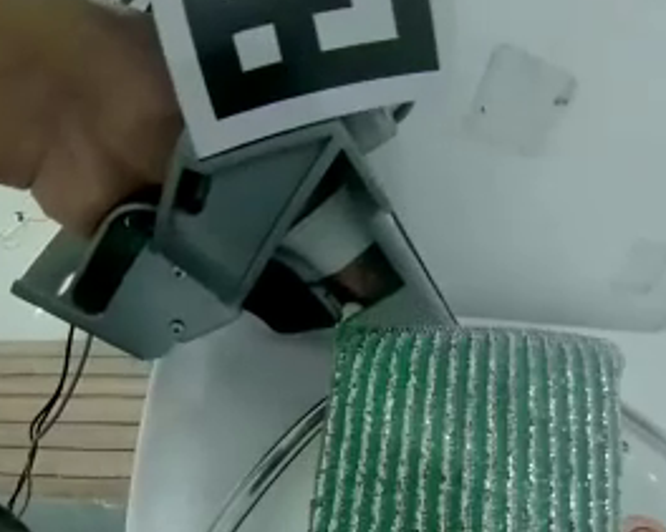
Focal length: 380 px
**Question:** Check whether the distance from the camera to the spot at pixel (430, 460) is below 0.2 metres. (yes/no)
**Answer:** yes

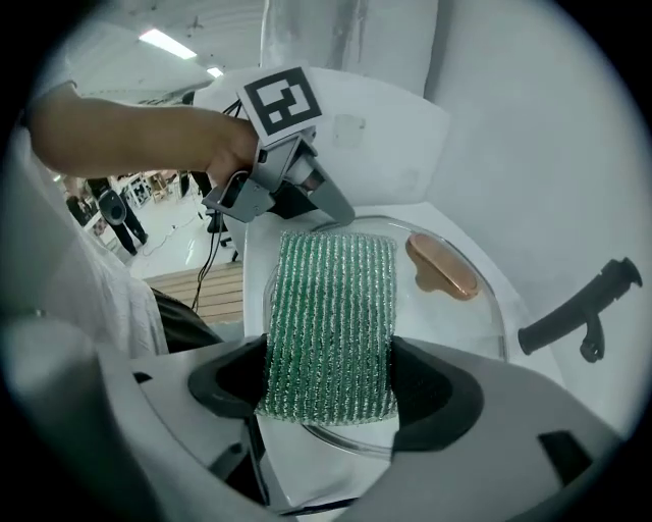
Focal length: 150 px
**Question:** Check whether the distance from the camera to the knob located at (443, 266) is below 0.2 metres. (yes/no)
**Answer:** yes

